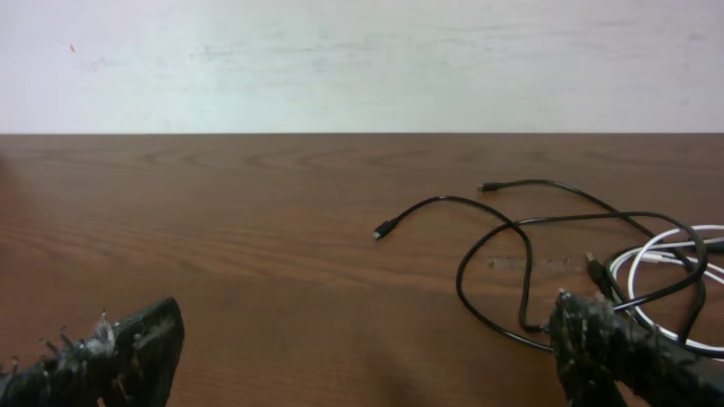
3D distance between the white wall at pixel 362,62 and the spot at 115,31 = 42.4 centimeters
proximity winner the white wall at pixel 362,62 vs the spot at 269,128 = the white wall at pixel 362,62
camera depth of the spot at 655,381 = 6.3 centimeters
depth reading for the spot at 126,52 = 62.9 centimeters
